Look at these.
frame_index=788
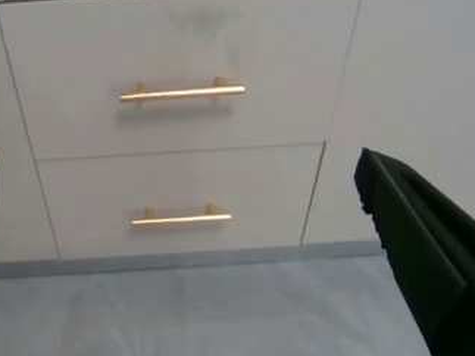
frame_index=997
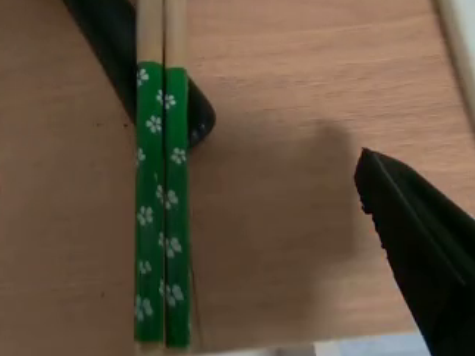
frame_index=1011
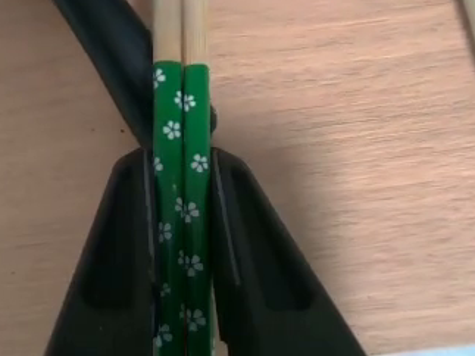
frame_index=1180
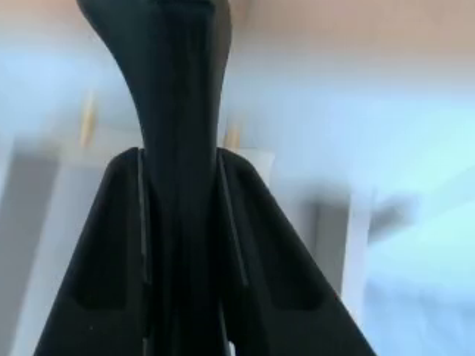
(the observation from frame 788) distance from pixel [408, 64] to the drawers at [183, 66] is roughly 0.289 m
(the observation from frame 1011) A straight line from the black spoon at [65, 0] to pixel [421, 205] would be 0.115 m long.
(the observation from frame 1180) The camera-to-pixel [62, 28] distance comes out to 0.203 m.
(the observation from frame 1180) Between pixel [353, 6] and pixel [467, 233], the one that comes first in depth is pixel [353, 6].
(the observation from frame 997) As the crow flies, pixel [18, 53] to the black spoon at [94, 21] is 0.032 m.
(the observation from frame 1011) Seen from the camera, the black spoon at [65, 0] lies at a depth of 0.119 m.
